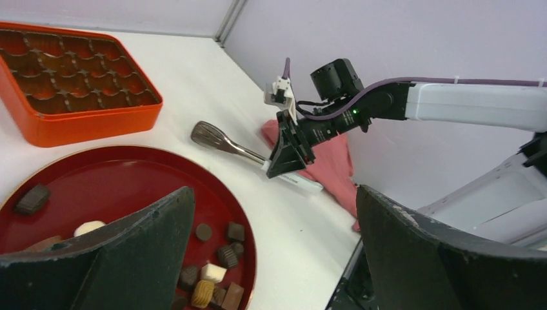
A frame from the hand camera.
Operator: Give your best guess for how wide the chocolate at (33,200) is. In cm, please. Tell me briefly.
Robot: The width of the chocolate at (33,200) is 2.2 cm.
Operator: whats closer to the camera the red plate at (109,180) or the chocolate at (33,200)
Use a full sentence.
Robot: Measured from the camera, the closer of the red plate at (109,180) and the chocolate at (33,200) is the chocolate.
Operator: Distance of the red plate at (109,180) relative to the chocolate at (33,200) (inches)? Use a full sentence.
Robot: The chocolate at (33,200) and the red plate at (109,180) sit about 3.6 in from each other.
